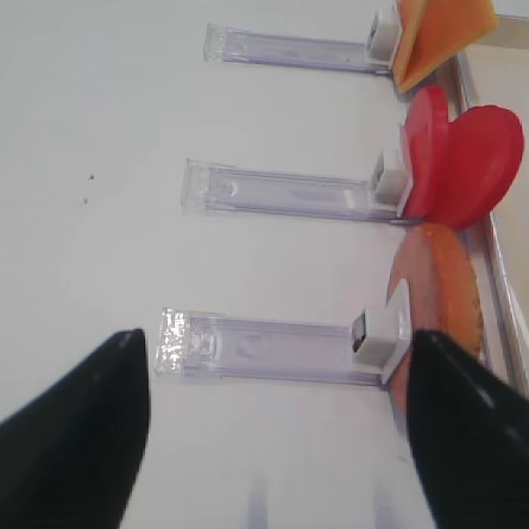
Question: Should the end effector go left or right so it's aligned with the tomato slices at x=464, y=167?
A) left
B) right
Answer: B) right

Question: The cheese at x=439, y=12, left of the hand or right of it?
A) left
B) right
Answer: B) right

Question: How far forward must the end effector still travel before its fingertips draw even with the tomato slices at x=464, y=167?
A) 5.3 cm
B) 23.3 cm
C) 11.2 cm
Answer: B) 23.3 cm

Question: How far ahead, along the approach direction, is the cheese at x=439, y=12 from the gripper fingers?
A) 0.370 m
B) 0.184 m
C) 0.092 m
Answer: A) 0.370 m

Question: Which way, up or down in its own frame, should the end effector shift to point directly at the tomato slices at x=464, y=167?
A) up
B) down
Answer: B) down

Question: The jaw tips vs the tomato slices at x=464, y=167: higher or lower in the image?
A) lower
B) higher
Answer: A) lower

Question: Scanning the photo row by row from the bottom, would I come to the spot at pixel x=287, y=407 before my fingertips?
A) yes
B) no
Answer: A) yes

